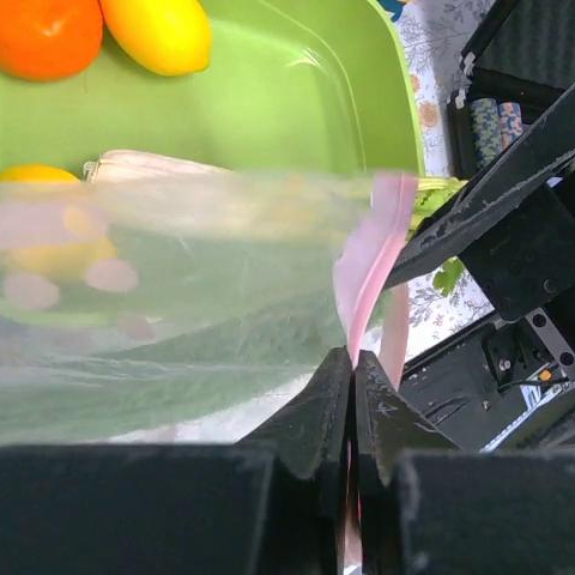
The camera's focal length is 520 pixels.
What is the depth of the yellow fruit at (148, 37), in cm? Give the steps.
Real size ≈ 6.9 cm
Opposite edges: (114, 37), (211, 37)
Size in pixels = 211 - 114 = 97 px
Depth = focal length × real size / size in pixels = 520 × 6.9 / 97 = 37.0 cm
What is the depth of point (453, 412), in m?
0.563
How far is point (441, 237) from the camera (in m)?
0.177
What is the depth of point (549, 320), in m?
0.222
